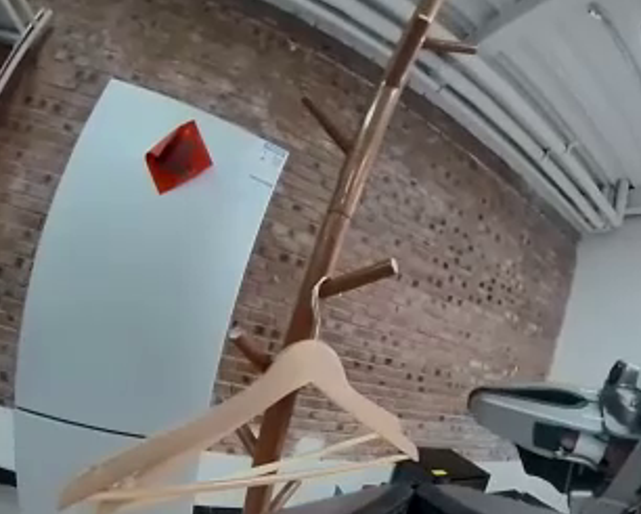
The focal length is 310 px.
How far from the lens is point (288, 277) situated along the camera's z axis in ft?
4.985

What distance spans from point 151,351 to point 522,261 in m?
2.292

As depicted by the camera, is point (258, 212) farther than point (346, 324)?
No

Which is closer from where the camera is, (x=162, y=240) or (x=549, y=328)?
(x=162, y=240)

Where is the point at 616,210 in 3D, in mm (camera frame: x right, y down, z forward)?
(2312, -514, 1874)

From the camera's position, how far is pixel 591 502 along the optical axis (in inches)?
4.64

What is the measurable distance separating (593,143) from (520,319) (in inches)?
58.46

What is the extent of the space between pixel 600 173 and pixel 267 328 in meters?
2.784

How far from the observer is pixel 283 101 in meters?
1.573

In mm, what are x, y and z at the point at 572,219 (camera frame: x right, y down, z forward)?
(2123, -436, 2208)

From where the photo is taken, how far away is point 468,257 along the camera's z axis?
186.1 centimetres

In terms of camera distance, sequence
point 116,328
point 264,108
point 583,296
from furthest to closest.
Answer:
point 583,296 > point 264,108 > point 116,328

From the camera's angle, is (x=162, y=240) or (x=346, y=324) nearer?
(x=162, y=240)

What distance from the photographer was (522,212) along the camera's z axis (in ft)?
6.751

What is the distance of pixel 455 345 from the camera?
1.792 meters

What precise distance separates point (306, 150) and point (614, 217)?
2.314 metres

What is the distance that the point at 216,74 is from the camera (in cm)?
148.1

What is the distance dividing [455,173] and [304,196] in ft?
3.196

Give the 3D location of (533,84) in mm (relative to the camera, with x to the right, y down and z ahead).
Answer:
(1270, -1195, 1690)

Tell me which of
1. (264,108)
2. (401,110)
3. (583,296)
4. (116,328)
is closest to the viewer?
(116,328)

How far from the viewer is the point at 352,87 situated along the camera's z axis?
66.66 inches

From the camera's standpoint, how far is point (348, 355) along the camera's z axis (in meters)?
1.578

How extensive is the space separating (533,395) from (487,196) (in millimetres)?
2044
